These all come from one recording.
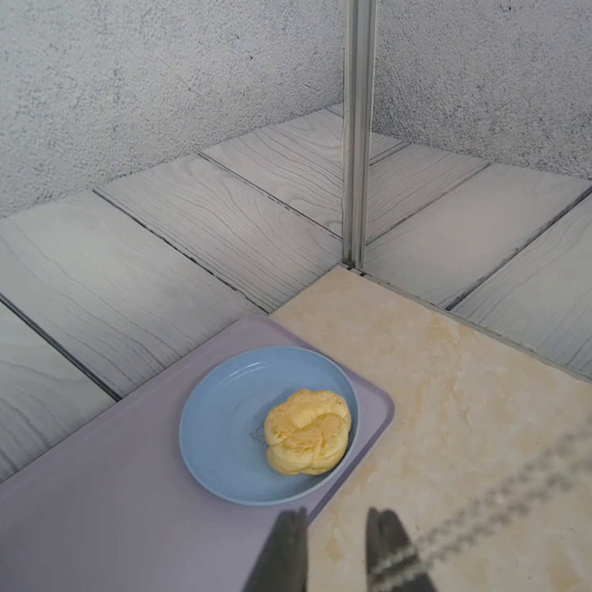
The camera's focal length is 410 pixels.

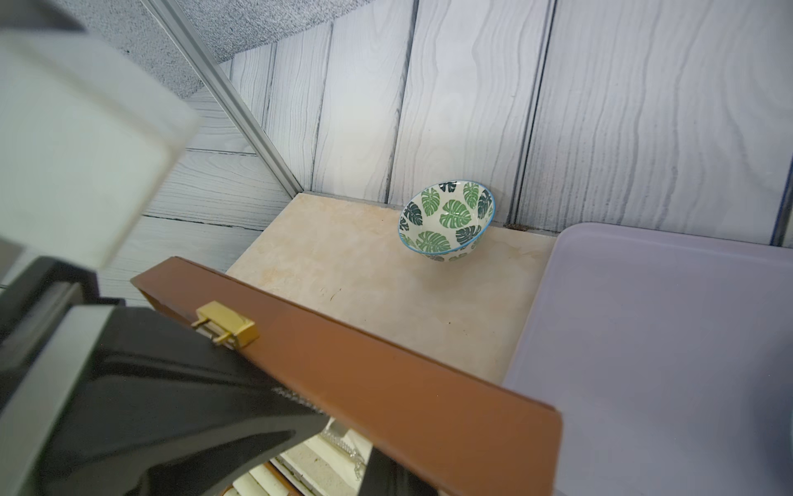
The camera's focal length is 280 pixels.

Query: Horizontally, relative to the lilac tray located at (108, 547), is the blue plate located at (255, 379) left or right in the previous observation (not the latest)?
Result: right
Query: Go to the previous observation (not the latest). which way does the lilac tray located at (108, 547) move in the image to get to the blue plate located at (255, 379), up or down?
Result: up
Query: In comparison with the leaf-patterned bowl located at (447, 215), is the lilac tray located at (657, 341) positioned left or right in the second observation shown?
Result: right
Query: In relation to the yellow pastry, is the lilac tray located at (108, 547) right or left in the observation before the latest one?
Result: left
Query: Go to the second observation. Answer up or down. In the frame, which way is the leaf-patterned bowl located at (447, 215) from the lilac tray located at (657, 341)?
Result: up
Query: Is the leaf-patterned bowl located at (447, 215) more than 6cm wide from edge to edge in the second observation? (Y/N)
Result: Y
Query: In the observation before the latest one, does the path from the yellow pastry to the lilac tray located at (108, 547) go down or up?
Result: down
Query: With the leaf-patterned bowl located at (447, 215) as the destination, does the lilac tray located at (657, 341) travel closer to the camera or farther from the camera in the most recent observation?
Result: farther
